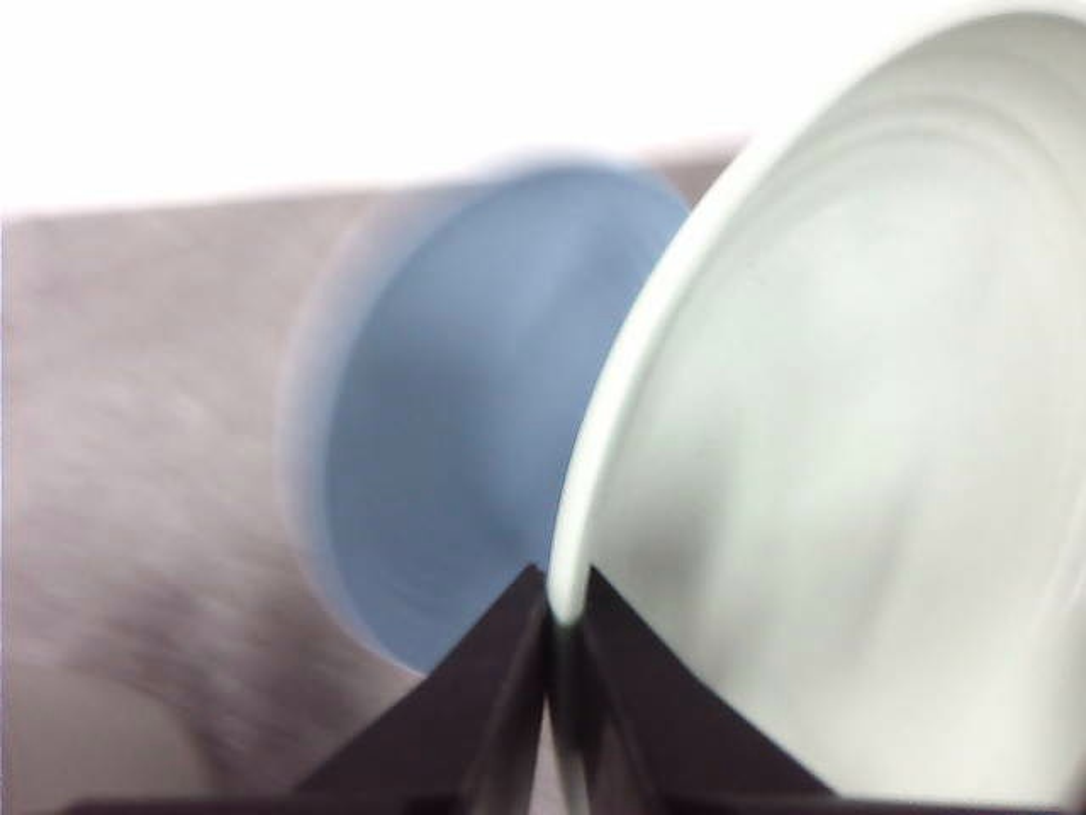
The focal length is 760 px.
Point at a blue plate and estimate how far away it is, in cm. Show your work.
Location: (450, 377)
Edges: (354, 631), (538, 171)
Size in pixels = sqrt((538 - 354)**2 + (631 - 171)**2) = 495 px
Actual size ~ 17.1 cm
Depth = focal length * actual size / size in pixels = 760 * 17.1 / 495 = 26.3 cm
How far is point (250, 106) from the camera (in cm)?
57.4
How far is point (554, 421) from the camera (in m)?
0.32
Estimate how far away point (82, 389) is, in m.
0.60
